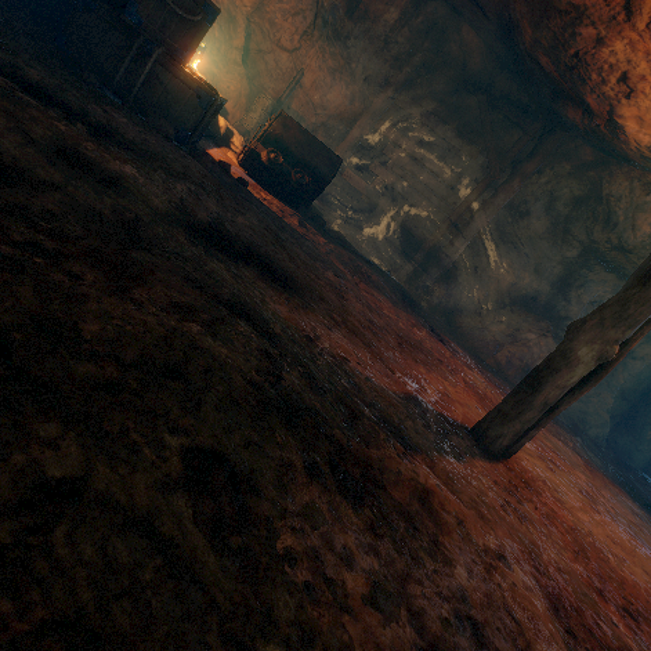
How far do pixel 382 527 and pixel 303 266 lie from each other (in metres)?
3.45

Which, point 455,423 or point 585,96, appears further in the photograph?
point 585,96

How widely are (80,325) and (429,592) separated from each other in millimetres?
1667

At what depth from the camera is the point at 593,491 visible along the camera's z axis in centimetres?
588

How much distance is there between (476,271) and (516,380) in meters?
2.63

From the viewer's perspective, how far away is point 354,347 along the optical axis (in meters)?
4.08

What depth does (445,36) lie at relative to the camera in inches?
368

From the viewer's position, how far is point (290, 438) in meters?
1.94

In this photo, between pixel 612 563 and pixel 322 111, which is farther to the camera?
pixel 322 111

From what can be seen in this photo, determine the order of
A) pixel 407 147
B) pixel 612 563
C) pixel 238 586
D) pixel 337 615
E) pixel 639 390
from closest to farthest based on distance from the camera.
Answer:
pixel 238 586 < pixel 337 615 < pixel 612 563 < pixel 407 147 < pixel 639 390

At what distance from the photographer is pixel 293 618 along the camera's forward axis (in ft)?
4.36

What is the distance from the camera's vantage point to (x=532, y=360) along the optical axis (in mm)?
9183

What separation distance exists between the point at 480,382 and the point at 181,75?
5990 mm

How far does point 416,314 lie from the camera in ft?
26.4

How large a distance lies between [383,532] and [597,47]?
6678mm

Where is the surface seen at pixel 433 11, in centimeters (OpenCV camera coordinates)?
(233, -681, 904)

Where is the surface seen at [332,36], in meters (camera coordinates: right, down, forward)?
(0.16, -6.90, 9.92)

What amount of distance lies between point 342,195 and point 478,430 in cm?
866

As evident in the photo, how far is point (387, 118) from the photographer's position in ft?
35.1

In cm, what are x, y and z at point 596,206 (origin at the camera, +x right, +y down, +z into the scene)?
(573, -256, 934)

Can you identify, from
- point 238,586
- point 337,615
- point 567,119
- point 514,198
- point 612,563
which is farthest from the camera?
point 514,198

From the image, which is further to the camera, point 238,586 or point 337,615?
point 337,615

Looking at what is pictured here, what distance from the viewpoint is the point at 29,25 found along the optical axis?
5.24 meters
